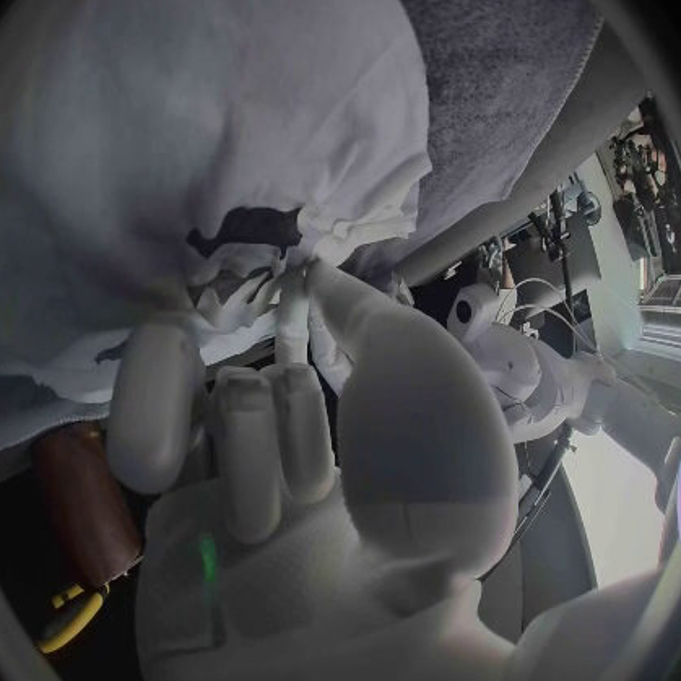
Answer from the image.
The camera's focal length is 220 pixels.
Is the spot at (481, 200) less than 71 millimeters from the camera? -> No.
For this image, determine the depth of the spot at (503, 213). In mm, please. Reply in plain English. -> The picture puts the spot at (503, 213) at a depth of 254 millimeters.
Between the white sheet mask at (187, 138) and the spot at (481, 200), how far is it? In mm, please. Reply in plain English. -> The straight-line distance between the spot at (481, 200) and the white sheet mask at (187, 138) is 209 millimeters.
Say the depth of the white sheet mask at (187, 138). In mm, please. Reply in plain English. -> The picture puts the white sheet mask at (187, 138) at a depth of 29 millimeters.
